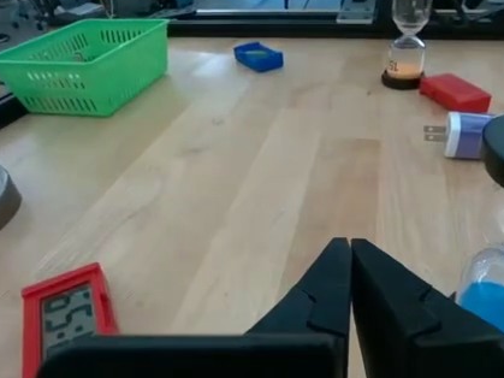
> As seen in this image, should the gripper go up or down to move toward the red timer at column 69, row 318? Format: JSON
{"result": "down"}
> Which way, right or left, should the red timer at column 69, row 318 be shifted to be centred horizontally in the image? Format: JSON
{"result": "right"}
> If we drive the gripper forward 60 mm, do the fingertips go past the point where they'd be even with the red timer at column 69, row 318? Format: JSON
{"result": true}
